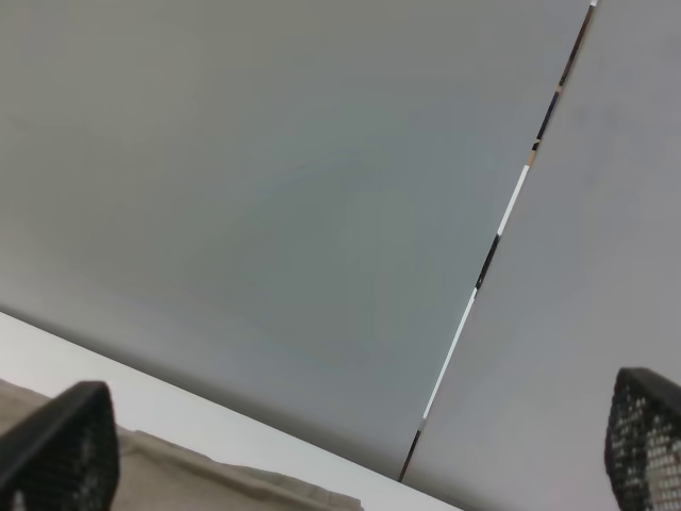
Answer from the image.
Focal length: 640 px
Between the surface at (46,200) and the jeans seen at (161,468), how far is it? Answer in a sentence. The vector from the jeans seen at (161,468) to the surface at (46,200) has a length of 22.8 cm.
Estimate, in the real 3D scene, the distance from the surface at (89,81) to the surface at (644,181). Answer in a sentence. From the surface at (89,81) to the surface at (644,181) it is 37.5 cm.
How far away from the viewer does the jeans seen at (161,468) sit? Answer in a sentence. Measured from the camera, the jeans seen at (161,468) are 46.3 cm away.
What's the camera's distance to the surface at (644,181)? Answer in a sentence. The scene depth at the surface at (644,181) is 38.1 cm.
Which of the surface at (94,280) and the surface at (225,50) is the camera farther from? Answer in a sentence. Checking the surface at (94,280) against the surface at (225,50), the farther from the camera turns out to be the surface at (94,280).
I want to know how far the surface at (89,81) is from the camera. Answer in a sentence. Along the camera's viewing axis, the surface at (89,81) is 46.1 cm out.
